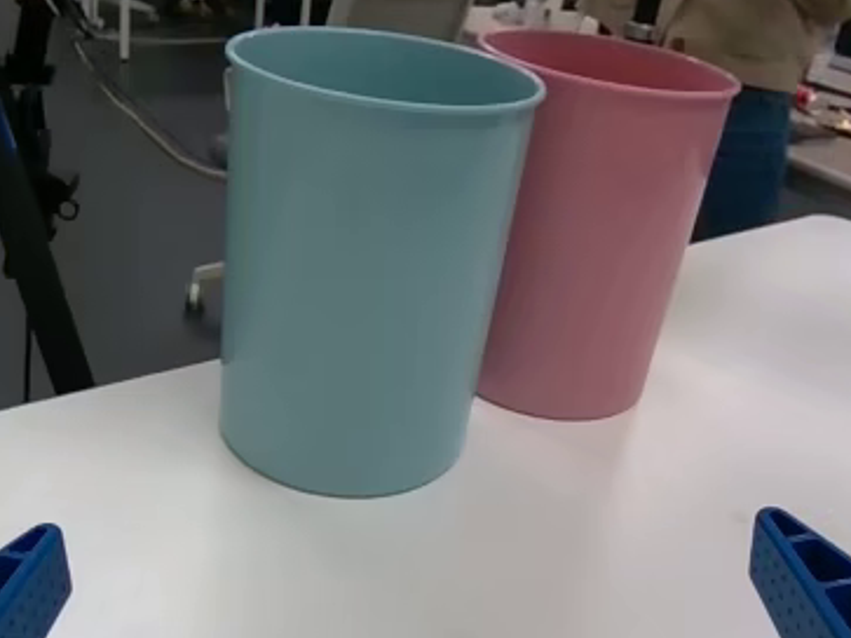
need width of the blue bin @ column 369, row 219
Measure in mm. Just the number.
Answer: 131
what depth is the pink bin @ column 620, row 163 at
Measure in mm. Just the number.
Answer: 484
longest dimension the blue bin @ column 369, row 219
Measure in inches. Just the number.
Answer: 9.8
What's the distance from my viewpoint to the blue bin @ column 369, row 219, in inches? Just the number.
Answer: 15.4
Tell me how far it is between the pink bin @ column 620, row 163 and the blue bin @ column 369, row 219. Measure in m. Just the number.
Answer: 0.162
